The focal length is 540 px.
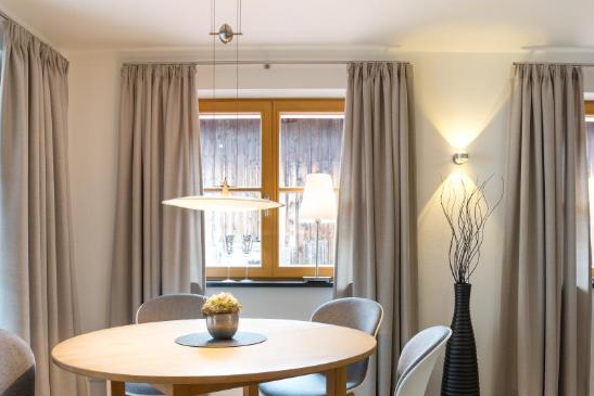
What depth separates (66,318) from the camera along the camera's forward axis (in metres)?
3.34

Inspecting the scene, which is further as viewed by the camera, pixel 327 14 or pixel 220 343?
pixel 327 14

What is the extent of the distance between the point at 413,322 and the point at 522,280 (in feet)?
2.50

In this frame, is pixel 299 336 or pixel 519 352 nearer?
pixel 299 336

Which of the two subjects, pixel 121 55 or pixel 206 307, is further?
pixel 121 55

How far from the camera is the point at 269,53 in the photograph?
3.76 m

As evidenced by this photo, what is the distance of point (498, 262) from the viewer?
3626 mm

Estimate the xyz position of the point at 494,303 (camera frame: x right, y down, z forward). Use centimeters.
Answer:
(135, 72, 360)

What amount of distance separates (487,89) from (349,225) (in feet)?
4.34

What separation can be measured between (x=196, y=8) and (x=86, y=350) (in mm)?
1993

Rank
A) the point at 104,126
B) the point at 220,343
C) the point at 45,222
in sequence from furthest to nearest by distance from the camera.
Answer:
1. the point at 104,126
2. the point at 45,222
3. the point at 220,343

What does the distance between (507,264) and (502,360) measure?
650mm

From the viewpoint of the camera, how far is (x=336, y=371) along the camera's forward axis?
2.08 meters

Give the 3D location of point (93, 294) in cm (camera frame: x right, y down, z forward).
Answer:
(-137, 66, 369)

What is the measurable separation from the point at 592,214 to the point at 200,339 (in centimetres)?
274

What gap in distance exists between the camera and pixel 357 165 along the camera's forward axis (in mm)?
3569

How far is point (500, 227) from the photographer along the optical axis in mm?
3640

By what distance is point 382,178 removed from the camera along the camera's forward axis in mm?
3556

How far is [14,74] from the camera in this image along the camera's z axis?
3.13 m

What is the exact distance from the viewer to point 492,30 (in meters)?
3.43

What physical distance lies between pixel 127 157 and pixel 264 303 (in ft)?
4.31

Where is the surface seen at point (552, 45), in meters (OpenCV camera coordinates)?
(1.69, -1.00, 3.65)

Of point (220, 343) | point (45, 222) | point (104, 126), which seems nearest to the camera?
point (220, 343)
